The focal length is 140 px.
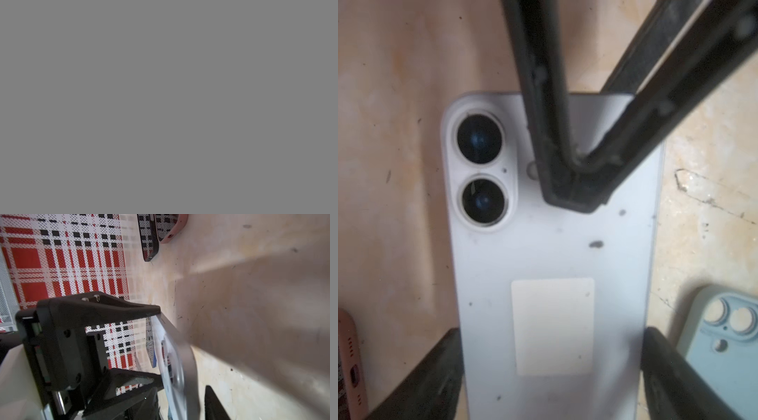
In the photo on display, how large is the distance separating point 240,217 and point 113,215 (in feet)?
2.36

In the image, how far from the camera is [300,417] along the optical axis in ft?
0.24

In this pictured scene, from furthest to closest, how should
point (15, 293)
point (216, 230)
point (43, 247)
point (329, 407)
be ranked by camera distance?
1. point (43, 247)
2. point (15, 293)
3. point (216, 230)
4. point (329, 407)

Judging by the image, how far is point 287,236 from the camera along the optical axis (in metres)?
0.07

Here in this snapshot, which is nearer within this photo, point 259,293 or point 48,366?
point 259,293

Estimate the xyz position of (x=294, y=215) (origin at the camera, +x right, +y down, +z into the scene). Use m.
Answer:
(0.062, -0.045, 0.062)

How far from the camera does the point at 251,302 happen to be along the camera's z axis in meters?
0.09

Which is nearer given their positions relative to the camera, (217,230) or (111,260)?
(217,230)

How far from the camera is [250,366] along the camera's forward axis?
10.0 centimetres

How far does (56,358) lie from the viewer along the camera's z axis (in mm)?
120

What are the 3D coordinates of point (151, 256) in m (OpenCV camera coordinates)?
(-0.023, -0.102, 0.260)

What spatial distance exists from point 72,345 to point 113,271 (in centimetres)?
61.9

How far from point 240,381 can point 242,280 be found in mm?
75

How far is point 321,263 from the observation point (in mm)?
55

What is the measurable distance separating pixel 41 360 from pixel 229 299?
0.15 metres

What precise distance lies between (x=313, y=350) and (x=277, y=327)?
18 millimetres

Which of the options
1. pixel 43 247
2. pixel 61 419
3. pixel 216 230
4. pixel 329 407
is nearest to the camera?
pixel 329 407

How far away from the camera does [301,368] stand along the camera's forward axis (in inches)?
2.70

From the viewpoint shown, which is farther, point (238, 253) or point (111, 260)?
point (111, 260)

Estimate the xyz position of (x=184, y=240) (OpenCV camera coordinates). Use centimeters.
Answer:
(2.3, -7.9, 15.7)

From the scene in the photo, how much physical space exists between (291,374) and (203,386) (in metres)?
0.10

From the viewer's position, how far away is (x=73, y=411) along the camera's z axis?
14.5cm

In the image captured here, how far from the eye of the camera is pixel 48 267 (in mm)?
607
